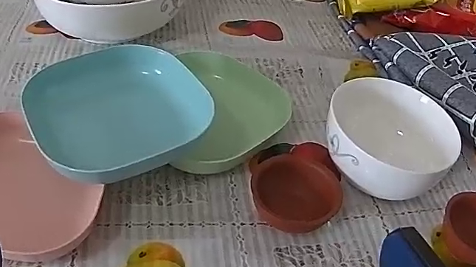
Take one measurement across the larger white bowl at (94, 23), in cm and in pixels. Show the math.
Real size ≈ 16.5 cm
Opposite edges: (37, 7), (182, 2)
Size in the image = √((182 - 37)² + (7 - 2)²) = 145 px
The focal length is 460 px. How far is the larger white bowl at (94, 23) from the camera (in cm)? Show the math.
Distance = focal length · real size / size in the image = 460 · 16.5 / 145 = 52.3 cm
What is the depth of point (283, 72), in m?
0.502
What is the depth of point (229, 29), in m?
0.570
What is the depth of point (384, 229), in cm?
33.8
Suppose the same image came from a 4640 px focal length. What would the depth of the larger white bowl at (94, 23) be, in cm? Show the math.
Distance = focal length · real size / size in the image = 4640 · 16.5 / 145 = 528.0 cm
